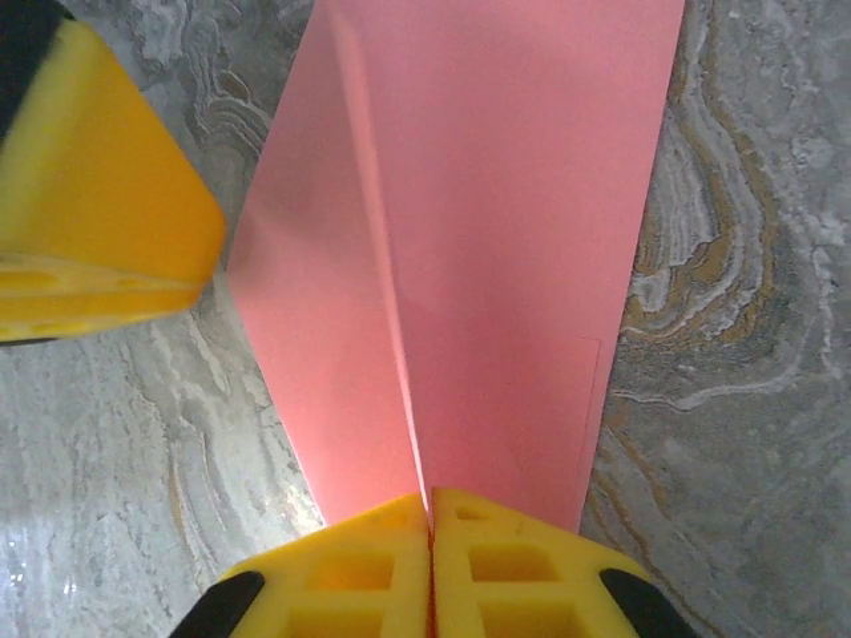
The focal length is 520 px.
From the hand camera, give the pink paper near (480, 239)'s vertical offset from the gripper centerline. Answer: 1.5 inches up
In the approach direction, what's the distance between the fingertips and the pink paper near (480, 239)? Answer: 1.6 inches
In the left-right direction, how far is the pink paper near (480, 239) from the fingers? Answer: 0.4 inches right
